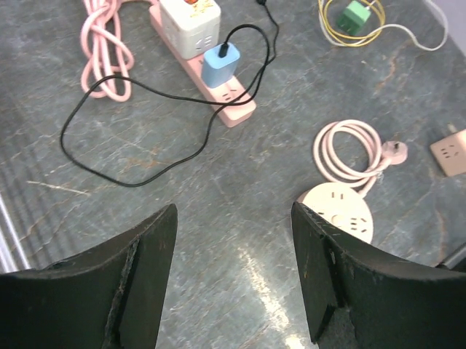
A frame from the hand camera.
1. Looking at the blue plug, how wide is it?
around 5.3 cm
2. Camera-to-white adapter at (190,21) range?
around 32.0 cm
